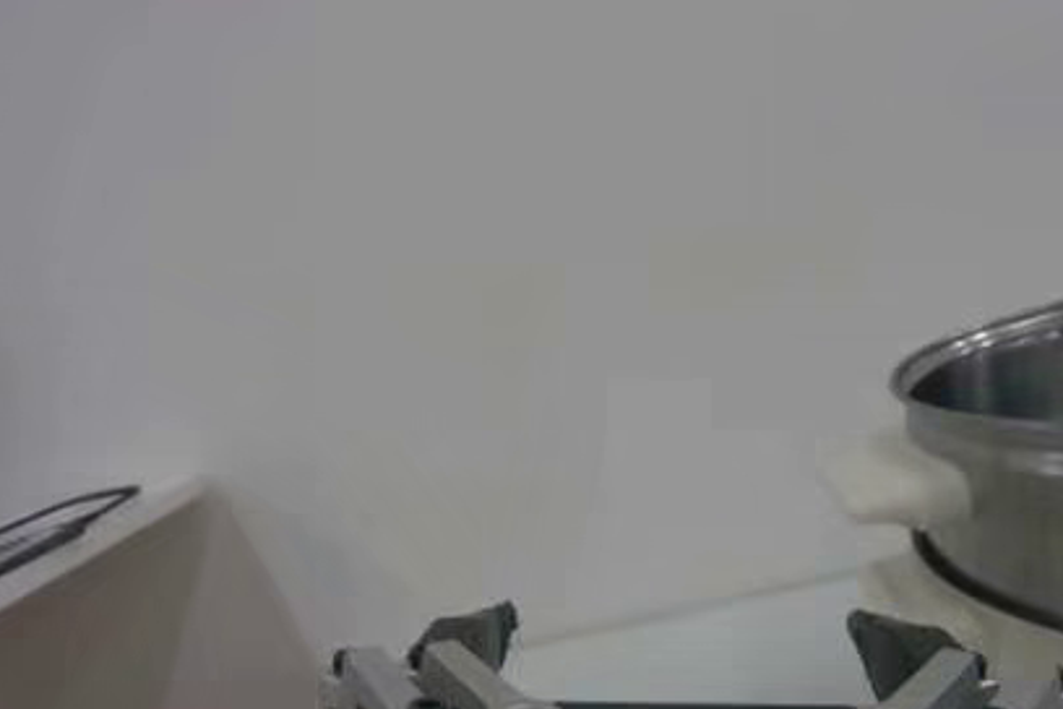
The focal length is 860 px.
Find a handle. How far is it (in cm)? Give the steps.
Pixel: (900, 488)
Endpoints: (839, 502), (952, 464)
Size in the image = sqrt((952 - 839)**2 + (502 - 464)**2) = 119 px
Physical size ~ 4.6 cm
Distance from the camera = focal length * physical size / size in the image = 860 * 4.6 / 119 = 33.2 cm
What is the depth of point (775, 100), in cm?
63.4
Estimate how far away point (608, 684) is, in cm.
63.0
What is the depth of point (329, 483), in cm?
69.4
